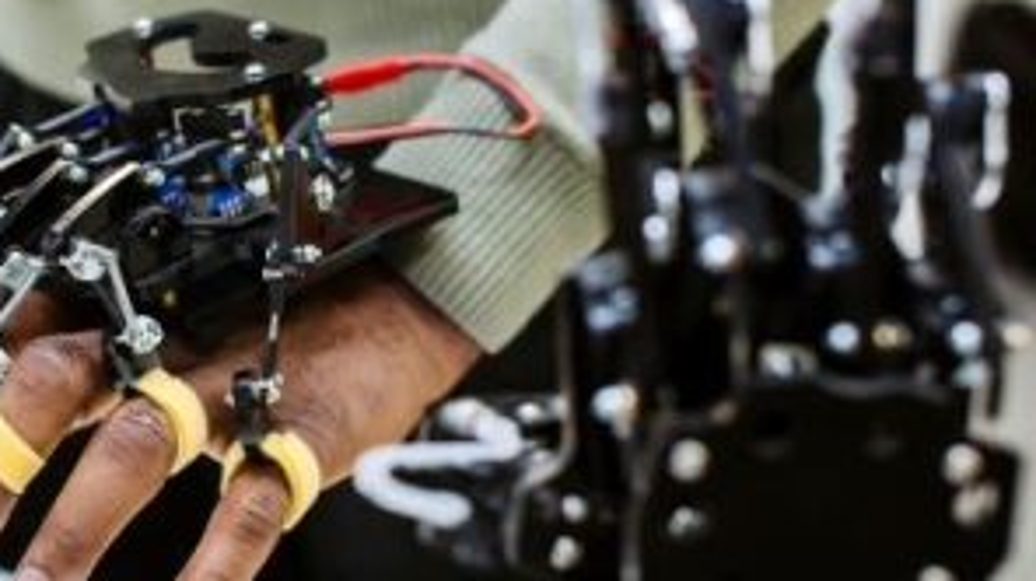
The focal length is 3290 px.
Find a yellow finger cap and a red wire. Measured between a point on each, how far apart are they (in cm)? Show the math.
Yellow finger cap: pixel (288, 467), depth ≈ 77.5 cm
Red wire: pixel (428, 61), depth ≈ 87.4 cm
Offset across the image ≈ 11.2 cm
Depth offset = 87.4 - 77.5 = 9.9 cm
Total distance = √(offset across the image² + depth offset²) = √(11.2² + 9.9²) = 14.9 cm
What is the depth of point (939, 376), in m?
0.62
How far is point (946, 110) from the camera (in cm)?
65.0
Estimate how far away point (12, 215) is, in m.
0.78
